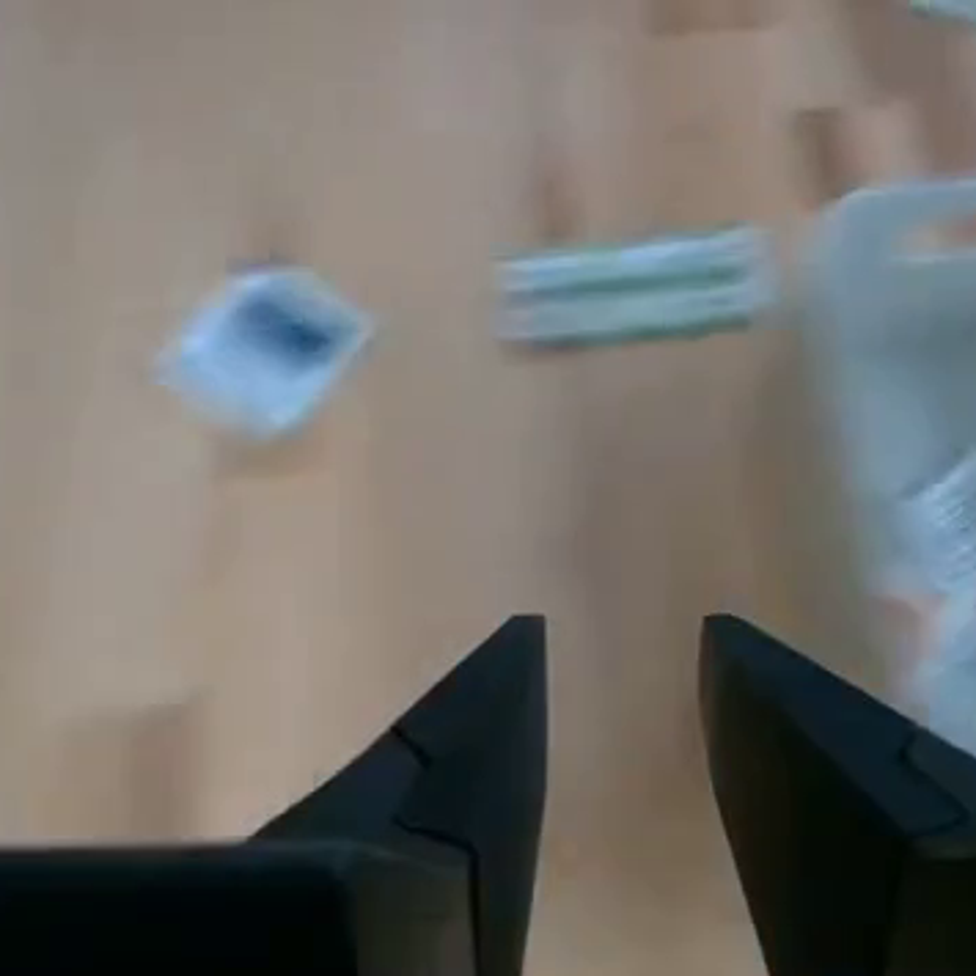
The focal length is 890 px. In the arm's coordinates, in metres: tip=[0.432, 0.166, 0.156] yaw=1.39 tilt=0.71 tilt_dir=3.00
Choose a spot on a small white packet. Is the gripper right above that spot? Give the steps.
Small white packet: pixel (254, 361)
Where the gripper would land: (602, 749)
Gap right in the image ≈ -0.114 m
Gap up in the image ≈ 0.123 m
Image right, in the arm's axes = (cos(yaw), sin(yaw)) = (cos(1.39), sin(1.39)) = (0.180, 0.984)
Image up, in the arm's axes = (-sin(yaw), cos(yaw)) = (-0.984, 0.180)
Move = gap right · image right + gap up · image up = -0.114 · (0.180, 0.984) + 0.123 · (-0.984, 0.180) = (-0.142, -0.090) m
Goal = tip + move = (0.432, 0.166) + (-0.142, -0.090) = (0.290, 0.076) m
Distance to move = √((-0.142)² + (-0.090)²) = 0.168 m
Lined up (within 0.02 m)? 0.168 ≥ 0.02, so no
